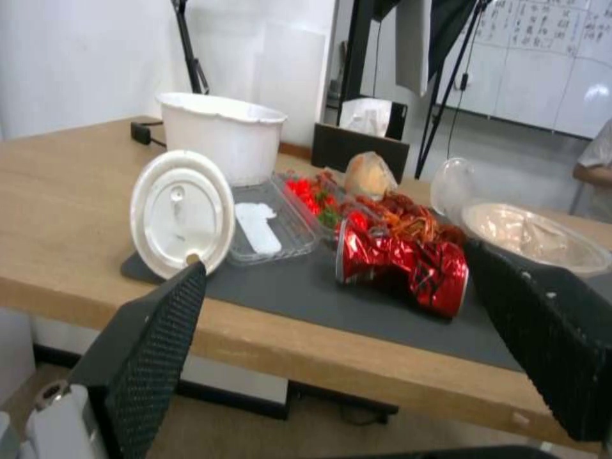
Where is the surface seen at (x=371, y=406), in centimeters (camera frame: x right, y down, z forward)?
(24.1, 48.7, 112.9)

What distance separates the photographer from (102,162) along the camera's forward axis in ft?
1.637

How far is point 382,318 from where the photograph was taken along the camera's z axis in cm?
28.6

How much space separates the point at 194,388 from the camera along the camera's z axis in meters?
1.074

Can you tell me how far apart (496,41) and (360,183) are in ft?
7.874

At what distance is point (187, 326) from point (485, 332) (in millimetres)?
293

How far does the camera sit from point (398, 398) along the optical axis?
0.765ft

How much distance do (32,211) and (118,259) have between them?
12.9 centimetres

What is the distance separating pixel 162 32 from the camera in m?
0.790

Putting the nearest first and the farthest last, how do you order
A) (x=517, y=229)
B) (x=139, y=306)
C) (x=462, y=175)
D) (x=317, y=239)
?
(x=139, y=306)
(x=317, y=239)
(x=517, y=229)
(x=462, y=175)

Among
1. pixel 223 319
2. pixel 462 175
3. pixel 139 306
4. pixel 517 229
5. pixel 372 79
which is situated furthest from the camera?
pixel 372 79

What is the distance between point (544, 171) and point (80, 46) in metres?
3.381

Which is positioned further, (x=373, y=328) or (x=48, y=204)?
(x=48, y=204)

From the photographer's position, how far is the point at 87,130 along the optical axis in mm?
637

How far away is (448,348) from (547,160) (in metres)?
3.267

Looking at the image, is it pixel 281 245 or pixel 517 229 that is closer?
pixel 281 245

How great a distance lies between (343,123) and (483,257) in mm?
690

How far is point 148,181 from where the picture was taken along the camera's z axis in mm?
248

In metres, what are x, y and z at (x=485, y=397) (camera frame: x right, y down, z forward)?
(0.134, 0.094, 0.230)

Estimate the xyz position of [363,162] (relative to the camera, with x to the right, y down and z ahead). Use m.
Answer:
(0.103, -0.087, 0.550)

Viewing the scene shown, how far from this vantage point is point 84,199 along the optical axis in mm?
379

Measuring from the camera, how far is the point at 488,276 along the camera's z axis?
0.333ft

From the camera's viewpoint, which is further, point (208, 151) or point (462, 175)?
point (462, 175)
